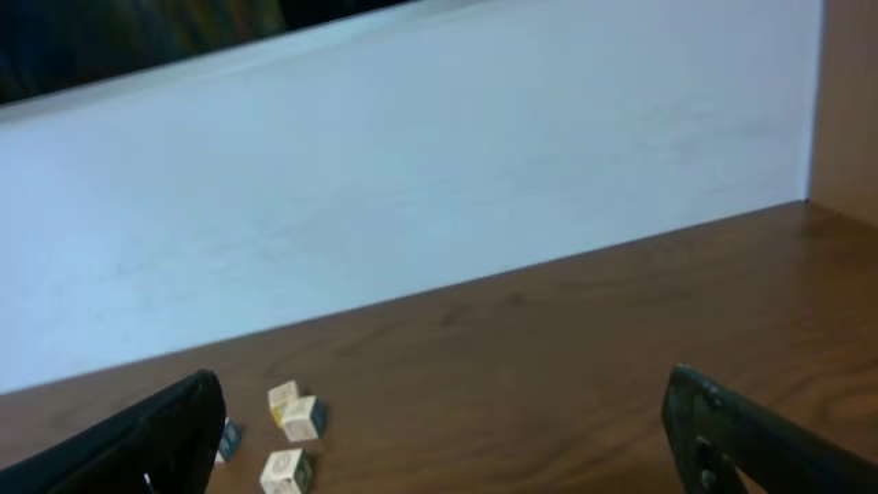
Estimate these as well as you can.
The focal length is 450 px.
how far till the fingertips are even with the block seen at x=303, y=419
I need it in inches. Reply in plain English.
9.8 inches ahead.
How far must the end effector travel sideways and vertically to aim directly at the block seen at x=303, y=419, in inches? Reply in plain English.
Go 5.1 inches left and 10.3 inches down.
